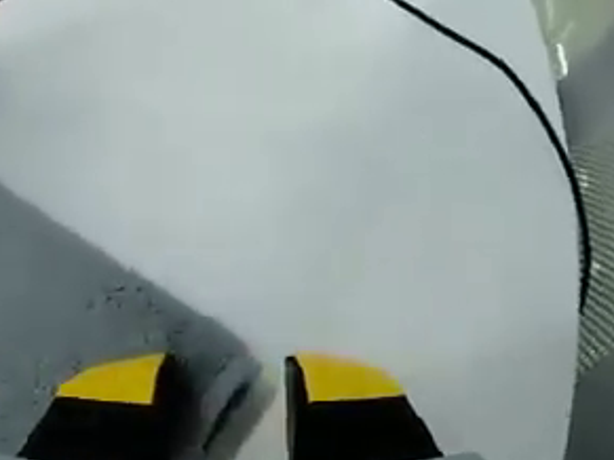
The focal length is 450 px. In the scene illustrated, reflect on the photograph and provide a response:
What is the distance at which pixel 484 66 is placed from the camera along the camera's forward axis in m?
0.272

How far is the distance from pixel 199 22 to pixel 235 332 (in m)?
0.228

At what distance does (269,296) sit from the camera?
15.2cm

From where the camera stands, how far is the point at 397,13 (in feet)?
1.029

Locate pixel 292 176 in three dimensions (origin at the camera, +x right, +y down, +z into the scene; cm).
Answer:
(-0.6, -2.3, 19.0)

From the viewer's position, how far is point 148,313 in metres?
0.131

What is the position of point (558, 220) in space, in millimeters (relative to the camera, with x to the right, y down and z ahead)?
(118, 0, 187)

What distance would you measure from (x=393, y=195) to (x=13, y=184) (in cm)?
16.7

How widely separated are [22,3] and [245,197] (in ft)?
1.010

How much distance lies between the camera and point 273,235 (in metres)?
0.168

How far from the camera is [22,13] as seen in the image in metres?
0.281

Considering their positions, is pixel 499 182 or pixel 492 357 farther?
pixel 499 182

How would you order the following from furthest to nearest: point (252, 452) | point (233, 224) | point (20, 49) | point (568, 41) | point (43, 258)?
point (568, 41) > point (20, 49) > point (233, 224) > point (43, 258) > point (252, 452)

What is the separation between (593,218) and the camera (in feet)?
0.616

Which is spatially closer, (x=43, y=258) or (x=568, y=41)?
(x=43, y=258)

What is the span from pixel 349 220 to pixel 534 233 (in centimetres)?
8.5

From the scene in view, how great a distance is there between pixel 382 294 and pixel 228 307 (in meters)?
0.053

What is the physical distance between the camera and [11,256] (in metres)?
0.135

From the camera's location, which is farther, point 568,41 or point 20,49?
point 568,41

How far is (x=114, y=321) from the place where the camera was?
12.6 centimetres

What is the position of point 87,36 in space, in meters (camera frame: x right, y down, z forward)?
(-0.148, -0.128, 0.257)

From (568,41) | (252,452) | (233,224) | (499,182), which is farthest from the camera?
(568,41)

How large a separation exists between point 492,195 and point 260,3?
0.742ft
